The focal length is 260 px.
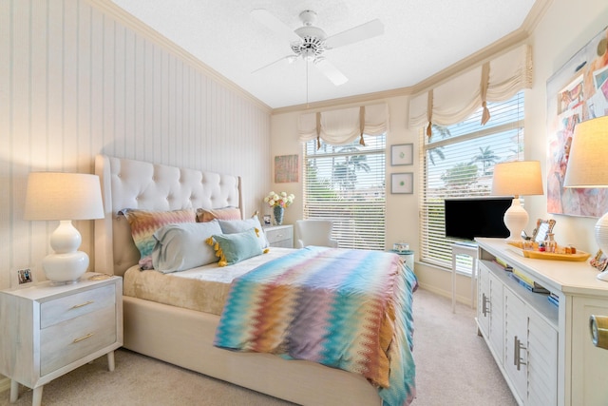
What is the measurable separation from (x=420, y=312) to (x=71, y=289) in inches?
120

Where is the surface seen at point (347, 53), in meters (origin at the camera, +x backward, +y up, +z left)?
(-2.85, 1.63, -0.47)

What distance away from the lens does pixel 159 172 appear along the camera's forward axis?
100 inches

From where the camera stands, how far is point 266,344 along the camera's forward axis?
58.7 inches

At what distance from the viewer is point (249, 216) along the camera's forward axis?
4.13 metres

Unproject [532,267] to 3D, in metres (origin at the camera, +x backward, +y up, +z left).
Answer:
(-1.29, -0.32, -1.13)

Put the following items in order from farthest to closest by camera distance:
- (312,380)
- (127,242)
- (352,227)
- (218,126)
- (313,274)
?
1. (352,227)
2. (218,126)
3. (127,242)
4. (313,274)
5. (312,380)

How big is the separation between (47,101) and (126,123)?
1.82 ft

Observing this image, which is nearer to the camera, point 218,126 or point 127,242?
point 127,242

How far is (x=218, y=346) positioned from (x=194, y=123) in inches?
96.9

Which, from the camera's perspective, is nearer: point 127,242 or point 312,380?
point 312,380

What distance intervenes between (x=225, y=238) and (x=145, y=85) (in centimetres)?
167

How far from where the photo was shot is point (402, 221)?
385 cm

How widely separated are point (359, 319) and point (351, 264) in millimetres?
691

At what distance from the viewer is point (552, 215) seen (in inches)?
78.7

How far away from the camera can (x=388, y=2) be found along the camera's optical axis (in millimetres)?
2109

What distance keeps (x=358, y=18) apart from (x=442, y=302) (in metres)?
3.18

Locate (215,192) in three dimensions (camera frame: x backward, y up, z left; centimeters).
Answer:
(-325, 13, 110)

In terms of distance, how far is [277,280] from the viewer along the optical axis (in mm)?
1660

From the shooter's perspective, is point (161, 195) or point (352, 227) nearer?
point (161, 195)

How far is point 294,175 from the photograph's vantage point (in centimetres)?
456

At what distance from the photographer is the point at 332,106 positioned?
4250 millimetres

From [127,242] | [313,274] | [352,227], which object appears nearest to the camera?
[313,274]
